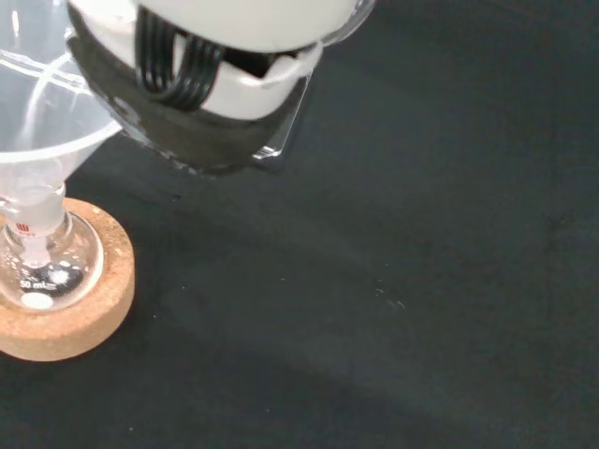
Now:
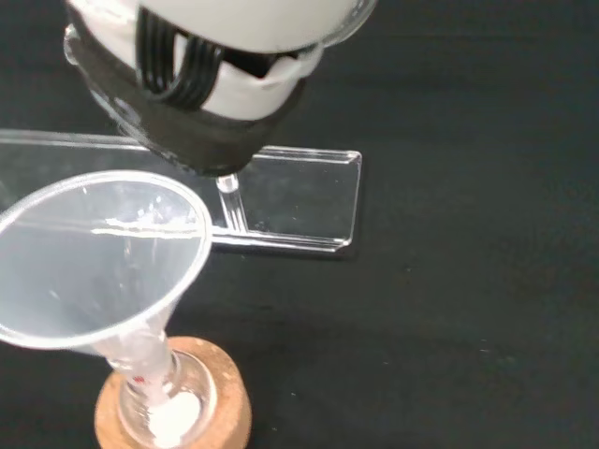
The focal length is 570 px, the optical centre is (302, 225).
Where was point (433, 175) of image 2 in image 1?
[378, 113]
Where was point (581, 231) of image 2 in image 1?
[496, 205]
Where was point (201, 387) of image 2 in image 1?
[87, 257]
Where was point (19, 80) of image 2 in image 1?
out of view
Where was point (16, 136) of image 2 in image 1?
out of view
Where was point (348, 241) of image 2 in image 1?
[278, 153]
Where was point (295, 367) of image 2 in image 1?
[191, 261]
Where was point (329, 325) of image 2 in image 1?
[237, 230]
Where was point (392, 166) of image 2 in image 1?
[341, 91]
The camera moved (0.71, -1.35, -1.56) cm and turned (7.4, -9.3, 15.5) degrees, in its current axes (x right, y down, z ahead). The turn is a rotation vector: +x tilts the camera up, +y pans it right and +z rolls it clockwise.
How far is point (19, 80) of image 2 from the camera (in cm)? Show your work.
Match in image 1: out of view, so can't triangulate
Depth by eye: about 56.5 cm
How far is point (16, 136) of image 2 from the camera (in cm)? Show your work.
Match in image 1: out of view, so can't triangulate
Depth by eye: about 51.0 cm
